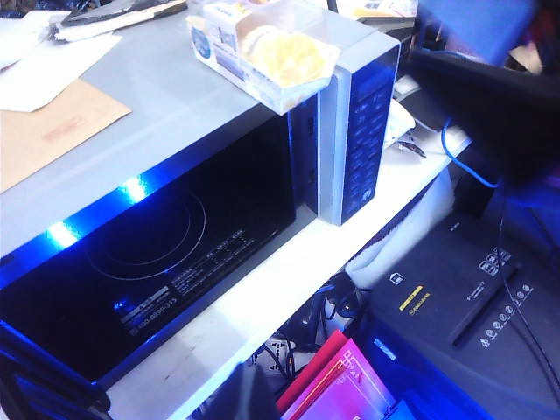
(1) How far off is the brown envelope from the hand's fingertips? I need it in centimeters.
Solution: 32.0
